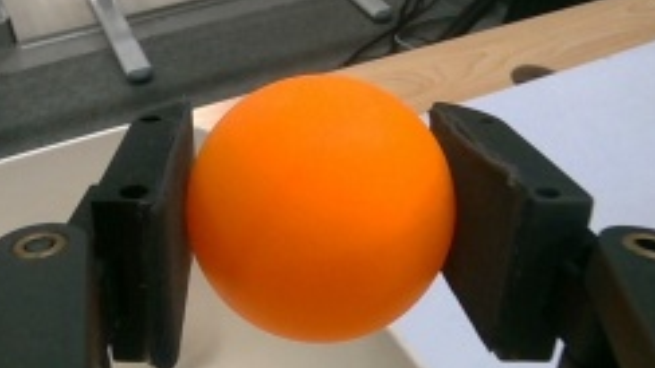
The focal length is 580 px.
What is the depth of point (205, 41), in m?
1.768
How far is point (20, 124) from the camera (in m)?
1.471
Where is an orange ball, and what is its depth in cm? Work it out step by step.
Location: (318, 194)
Edges: (189, 208), (452, 208)
Size in the image = 452 − 189 = 263 px
Actual size ≈ 4.2 cm
Distance = focal length × actual size / size in the image = 580 × 4.2 / 263 = 9.3 cm
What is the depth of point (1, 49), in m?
1.686
